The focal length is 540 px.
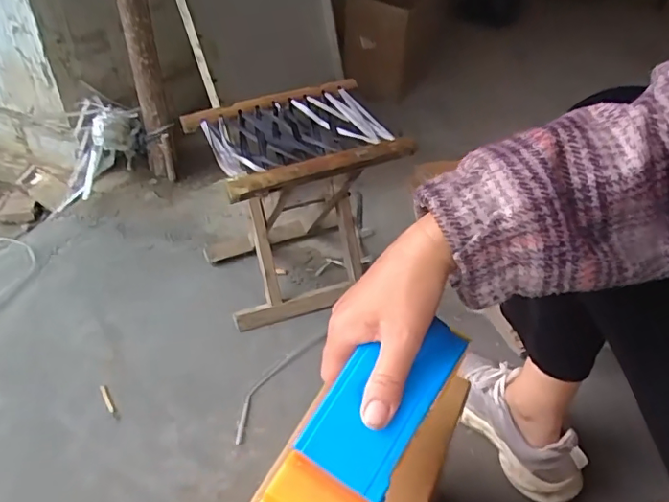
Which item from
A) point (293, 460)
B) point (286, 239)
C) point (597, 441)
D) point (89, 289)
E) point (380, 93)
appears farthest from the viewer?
point (380, 93)

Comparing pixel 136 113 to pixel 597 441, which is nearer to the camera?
pixel 597 441

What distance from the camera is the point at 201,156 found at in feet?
3.700

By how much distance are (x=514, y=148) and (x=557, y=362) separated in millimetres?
347

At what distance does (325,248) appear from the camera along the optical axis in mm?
996

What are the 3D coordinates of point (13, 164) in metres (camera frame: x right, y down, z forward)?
(-0.643, -0.175, 1.146)

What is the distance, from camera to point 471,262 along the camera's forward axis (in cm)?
33.4

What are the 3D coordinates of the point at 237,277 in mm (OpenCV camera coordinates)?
(-164, 45, 940)

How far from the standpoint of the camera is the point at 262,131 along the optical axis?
77.5cm

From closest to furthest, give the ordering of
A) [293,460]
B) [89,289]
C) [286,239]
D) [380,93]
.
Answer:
[293,460] → [89,289] → [286,239] → [380,93]

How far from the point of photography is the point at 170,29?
4.124ft

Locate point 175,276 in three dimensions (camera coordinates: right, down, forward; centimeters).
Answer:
(-26.4, 4.3, 93.1)

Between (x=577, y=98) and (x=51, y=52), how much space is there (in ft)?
6.178

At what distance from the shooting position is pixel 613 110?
34.8 centimetres

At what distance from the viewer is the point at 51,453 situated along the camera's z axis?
0.688m

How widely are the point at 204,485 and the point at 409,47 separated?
1.173 m

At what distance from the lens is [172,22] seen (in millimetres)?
1234

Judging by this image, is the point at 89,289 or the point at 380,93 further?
the point at 380,93

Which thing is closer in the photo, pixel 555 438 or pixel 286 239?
pixel 555 438

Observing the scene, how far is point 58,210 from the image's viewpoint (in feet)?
3.521

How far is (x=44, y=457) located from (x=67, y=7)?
0.735 metres

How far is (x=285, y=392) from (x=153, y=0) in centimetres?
86.3

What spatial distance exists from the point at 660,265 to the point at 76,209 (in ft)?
3.278
